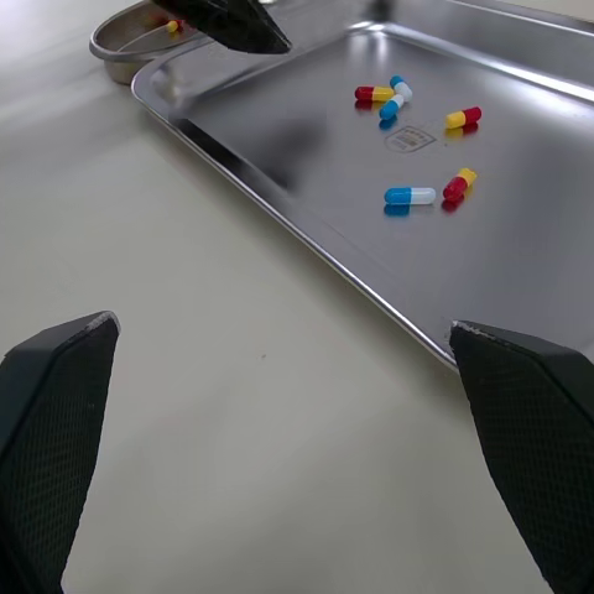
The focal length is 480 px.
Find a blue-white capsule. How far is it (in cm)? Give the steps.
Position in the image: (397, 194)
Endpoints: (385, 194), (434, 197)
Size in pixels = √((434 - 385)² + (197 - 194)²) = 49 px
Actual size ≈ 2.2 cm
Distance = focal length · actual size / size in pixels = 480 · 2.2 / 49 = 21.6 cm
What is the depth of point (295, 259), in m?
0.209
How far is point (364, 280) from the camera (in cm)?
16.7
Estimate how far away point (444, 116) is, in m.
0.258
